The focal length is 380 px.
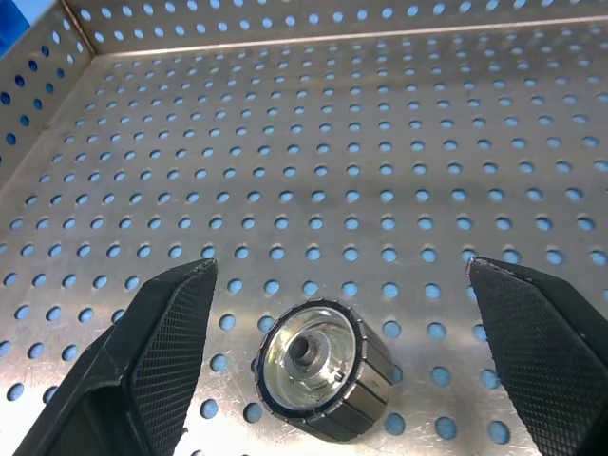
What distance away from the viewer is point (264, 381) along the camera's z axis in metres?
0.133

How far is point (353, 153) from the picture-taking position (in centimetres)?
23.7

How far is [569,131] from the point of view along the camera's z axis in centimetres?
22.2

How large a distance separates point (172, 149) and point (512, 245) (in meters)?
0.218

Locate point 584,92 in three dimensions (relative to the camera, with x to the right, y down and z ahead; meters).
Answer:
(0.182, -0.086, 0.236)

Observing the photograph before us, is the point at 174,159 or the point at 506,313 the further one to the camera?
the point at 174,159

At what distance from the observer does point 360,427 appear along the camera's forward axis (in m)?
0.136

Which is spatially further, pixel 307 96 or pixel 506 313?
pixel 307 96

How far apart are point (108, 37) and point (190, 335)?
0.343 meters

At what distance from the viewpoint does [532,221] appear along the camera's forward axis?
193mm

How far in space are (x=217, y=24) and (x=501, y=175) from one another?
0.253 metres

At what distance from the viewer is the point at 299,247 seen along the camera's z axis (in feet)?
0.674

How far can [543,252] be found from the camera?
0.604 feet

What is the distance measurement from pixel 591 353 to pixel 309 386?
86mm

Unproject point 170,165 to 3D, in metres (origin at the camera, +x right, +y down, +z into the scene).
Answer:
(-0.086, -0.042, 0.252)

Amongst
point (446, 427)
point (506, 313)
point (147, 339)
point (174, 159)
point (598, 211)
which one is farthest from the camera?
point (174, 159)

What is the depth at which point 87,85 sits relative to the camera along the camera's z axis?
1.043ft
